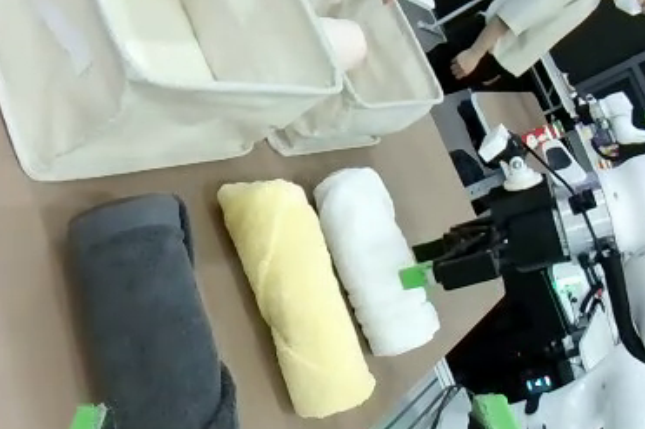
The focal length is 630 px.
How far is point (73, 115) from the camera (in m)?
0.408
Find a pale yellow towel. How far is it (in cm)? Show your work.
Location: (272, 219)
Edge pixels: (257, 182), (342, 410)
Span in pixels = sqrt((342 - 257)^2 + (410 - 182)^2) = 243 px
True span: about 21.2 cm
Depth = focal length * true span / span in pixels = 630 * 21.2 / 243 = 55.0 cm
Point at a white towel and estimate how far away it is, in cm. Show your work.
Location: (367, 245)
Edge pixels: (339, 173), (410, 350)
Span in pixels = sqrt((410 - 339)^2 + (350 - 173)^2) = 191 px
True span: about 20.6 cm
Depth = focal length * true span / span in pixels = 630 * 20.6 / 191 = 67.9 cm
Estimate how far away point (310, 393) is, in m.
0.530
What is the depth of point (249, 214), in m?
0.552
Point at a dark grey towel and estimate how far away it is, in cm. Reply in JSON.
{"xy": [167, 388], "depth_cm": 38.3}
